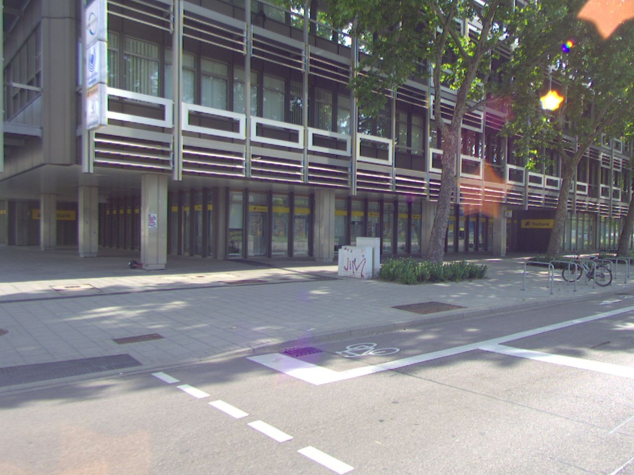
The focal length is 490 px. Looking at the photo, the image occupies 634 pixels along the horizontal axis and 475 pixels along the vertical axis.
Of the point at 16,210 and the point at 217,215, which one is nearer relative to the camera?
the point at 217,215

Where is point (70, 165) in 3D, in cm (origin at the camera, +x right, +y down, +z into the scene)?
(-732, -206, 1519)

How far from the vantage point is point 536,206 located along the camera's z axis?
3401cm

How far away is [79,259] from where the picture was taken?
2071 centimetres

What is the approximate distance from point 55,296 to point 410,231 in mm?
21113

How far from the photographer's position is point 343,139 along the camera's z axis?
21215 mm

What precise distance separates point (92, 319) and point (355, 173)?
43.6 feet

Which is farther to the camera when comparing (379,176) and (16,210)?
(16,210)

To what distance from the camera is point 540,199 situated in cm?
3056

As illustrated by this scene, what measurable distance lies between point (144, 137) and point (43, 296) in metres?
5.69

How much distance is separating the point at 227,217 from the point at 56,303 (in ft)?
37.2

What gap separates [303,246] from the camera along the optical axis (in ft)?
81.4

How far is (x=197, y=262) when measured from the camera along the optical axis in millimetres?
19060

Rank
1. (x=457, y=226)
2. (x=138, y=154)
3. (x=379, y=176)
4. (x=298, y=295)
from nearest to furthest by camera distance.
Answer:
1. (x=298, y=295)
2. (x=138, y=154)
3. (x=379, y=176)
4. (x=457, y=226)

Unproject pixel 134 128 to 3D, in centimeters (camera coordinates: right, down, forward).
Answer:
(-524, -302, 1459)

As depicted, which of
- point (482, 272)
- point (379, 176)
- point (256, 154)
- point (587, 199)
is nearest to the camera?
point (482, 272)

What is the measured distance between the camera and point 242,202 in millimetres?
21746

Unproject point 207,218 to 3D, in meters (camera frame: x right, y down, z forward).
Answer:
(-4.79, -0.79, 21.94)

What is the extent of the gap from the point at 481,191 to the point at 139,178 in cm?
1777

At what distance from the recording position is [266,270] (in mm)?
16929

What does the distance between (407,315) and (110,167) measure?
10675mm

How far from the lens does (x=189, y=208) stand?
2290cm
